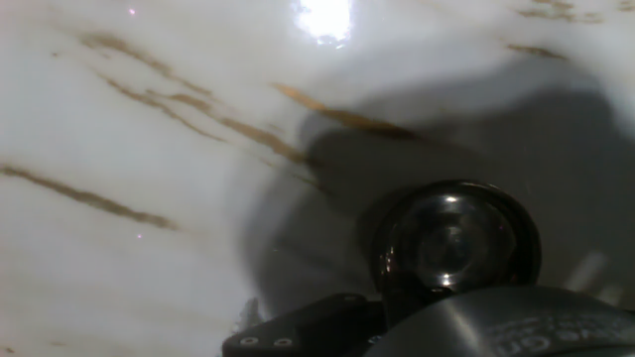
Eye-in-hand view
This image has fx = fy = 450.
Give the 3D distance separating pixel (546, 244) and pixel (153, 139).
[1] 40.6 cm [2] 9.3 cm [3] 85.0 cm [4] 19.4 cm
[4] 19.4 cm
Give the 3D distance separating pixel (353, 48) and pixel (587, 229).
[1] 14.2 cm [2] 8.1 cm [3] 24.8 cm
[1] 14.2 cm
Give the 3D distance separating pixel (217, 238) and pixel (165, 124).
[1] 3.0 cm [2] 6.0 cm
[2] 6.0 cm
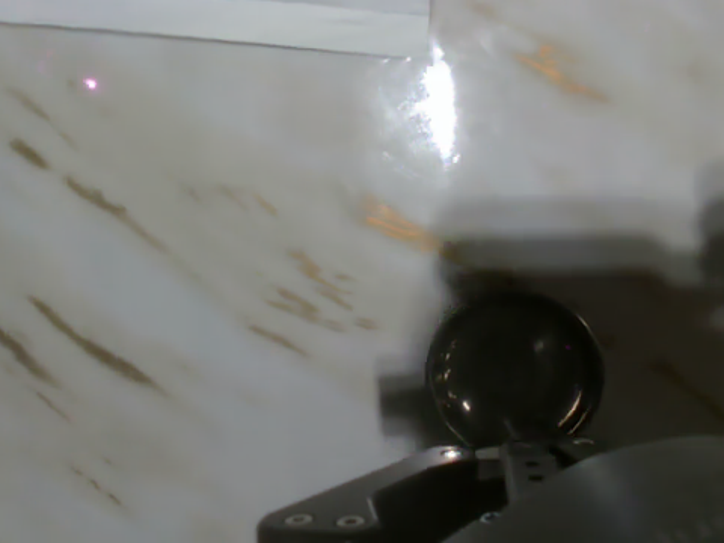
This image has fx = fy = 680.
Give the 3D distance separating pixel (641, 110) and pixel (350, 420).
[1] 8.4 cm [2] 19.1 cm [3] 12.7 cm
[2] 19.1 cm
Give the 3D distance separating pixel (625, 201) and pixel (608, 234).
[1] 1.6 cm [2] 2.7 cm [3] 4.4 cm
[1] 1.6 cm
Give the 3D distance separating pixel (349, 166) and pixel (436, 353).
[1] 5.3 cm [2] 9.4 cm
[2] 9.4 cm
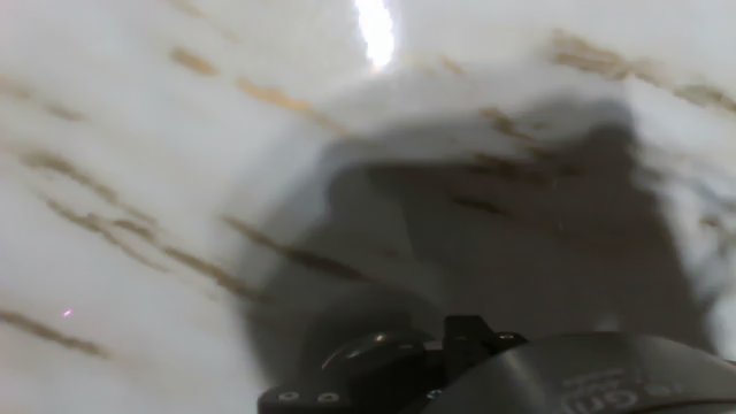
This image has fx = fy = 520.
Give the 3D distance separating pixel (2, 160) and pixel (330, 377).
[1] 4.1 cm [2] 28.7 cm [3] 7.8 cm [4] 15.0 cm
[4] 15.0 cm
